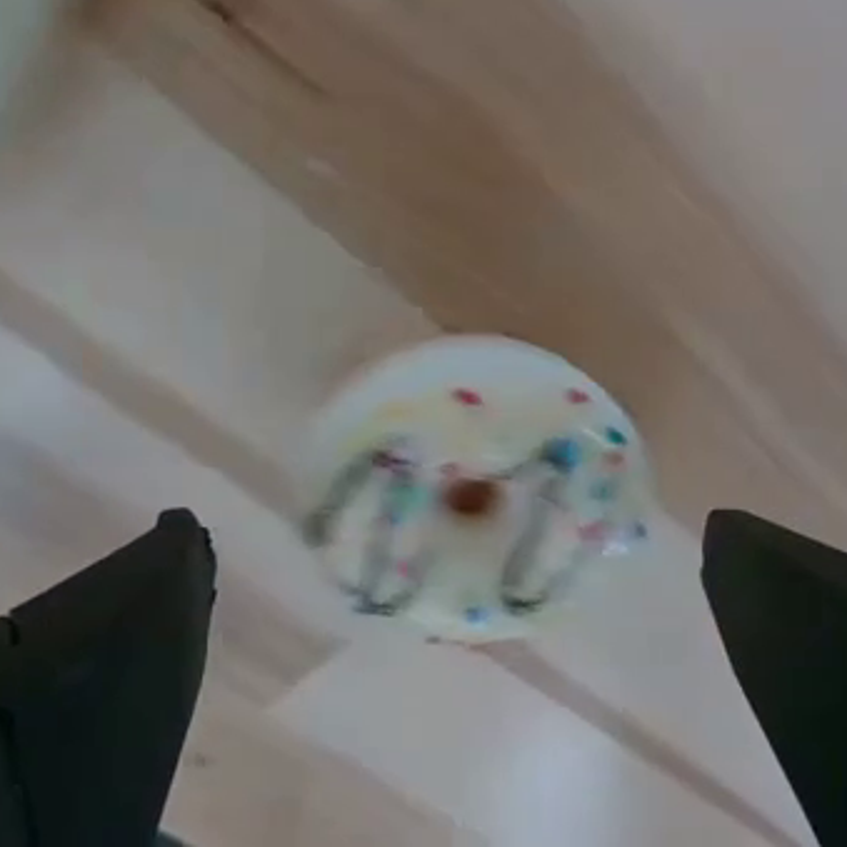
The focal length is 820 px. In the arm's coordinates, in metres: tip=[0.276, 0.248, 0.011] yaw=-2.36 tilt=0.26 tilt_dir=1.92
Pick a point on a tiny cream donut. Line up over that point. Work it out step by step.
Tiny cream donut: at (470, 483)
Where the gripper would land: (466, 524)
Offset right in the picture ≈ 0.000 m
Offset up in the picture ≈ 0.007 m
Picture right, in the arm's axes = (cos(yaw), sin(yaw)) = (cos(-2.36), sin(-2.36)) = (-0.710, -0.704)
Picture up, in the arm's axes = (-sin(yaw), cos(yaw)) = (0.704, -0.710)
Move = offset right × picture right + offset up × picture up = 0.000 × (-0.710, -0.704) + 0.007 × (0.704, -0.710) = (0.005, -0.005) m
Goal = tip + move = (0.276, 0.248) + (0.005, -0.005) = (0.281, 0.243) m
Length of the move = √(0.005² + (-0.005)²) = 0.007 m
Lined up to begin with (within 0.02 m)? 0.007 < 0.02, so yes
